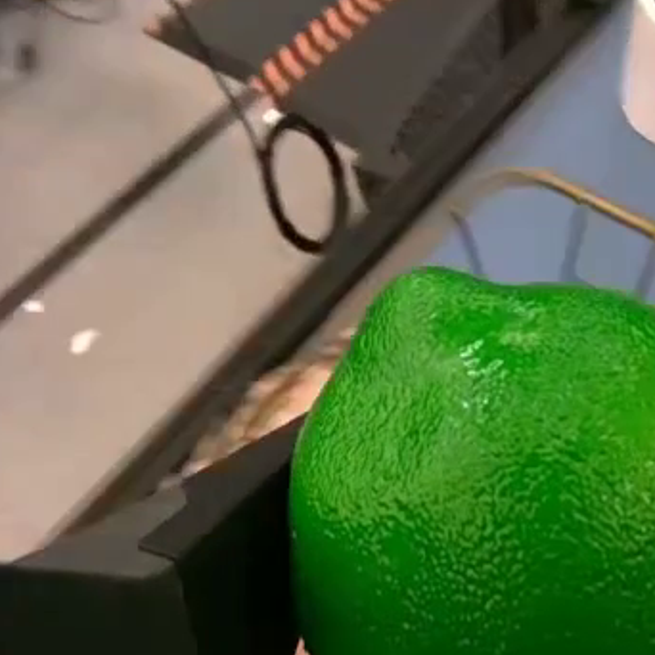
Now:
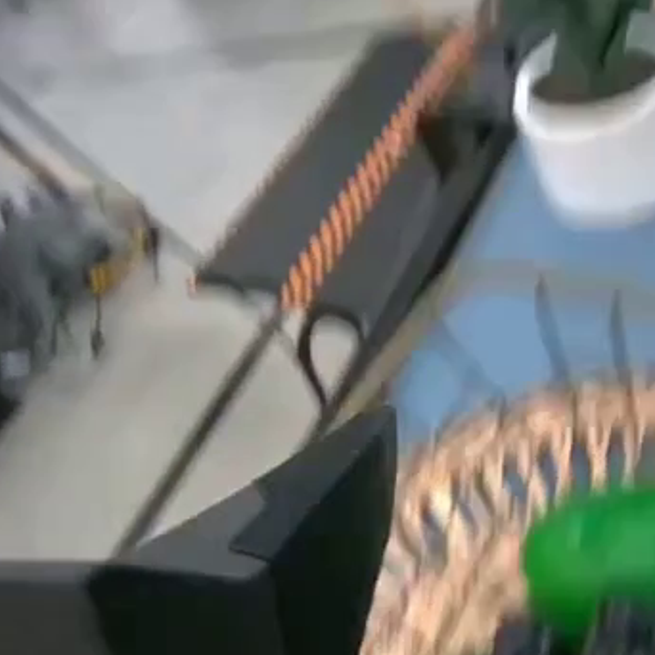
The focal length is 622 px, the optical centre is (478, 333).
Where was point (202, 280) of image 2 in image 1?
[167, 30]
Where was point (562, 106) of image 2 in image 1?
out of view
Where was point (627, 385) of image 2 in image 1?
hidden
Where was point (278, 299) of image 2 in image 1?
[247, 85]
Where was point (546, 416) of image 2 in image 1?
hidden
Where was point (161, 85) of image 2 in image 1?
out of view
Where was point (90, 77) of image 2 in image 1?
out of view
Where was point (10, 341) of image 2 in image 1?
out of view
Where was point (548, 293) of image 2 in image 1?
[587, 206]
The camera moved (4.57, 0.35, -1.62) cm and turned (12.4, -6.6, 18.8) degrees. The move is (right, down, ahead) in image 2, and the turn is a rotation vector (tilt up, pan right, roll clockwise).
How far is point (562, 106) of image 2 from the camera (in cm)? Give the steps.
Same point in image 1: out of view, so can't triangulate
Depth ≈ 34.0 cm
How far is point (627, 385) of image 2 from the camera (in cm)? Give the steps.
Same point in image 1: hidden, so can't triangulate
Depth ≈ 30.2 cm
